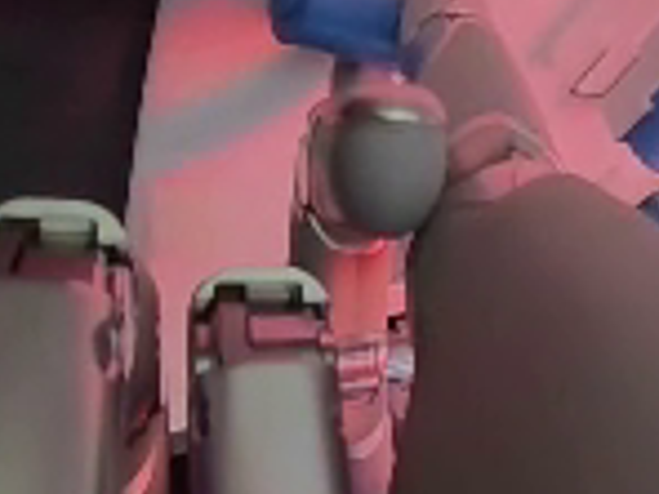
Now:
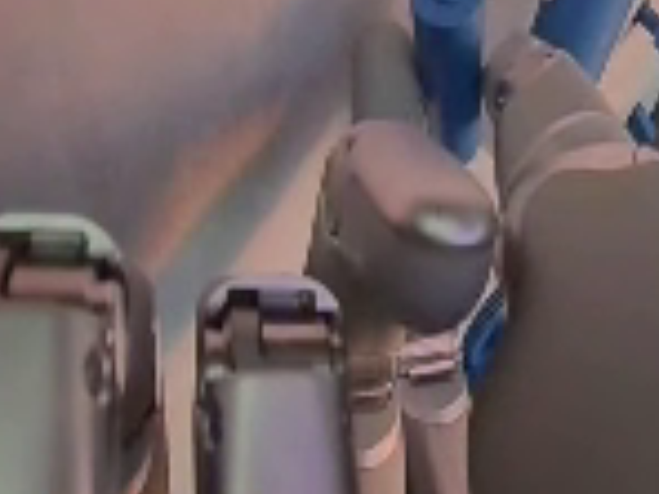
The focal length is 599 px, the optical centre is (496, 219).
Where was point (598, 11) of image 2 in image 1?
out of view
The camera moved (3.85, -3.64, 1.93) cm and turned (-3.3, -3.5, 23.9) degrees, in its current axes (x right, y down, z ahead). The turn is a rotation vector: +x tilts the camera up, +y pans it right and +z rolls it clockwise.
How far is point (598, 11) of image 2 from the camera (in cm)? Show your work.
In image 1: out of view, so can't triangulate
Depth: about 14.9 cm
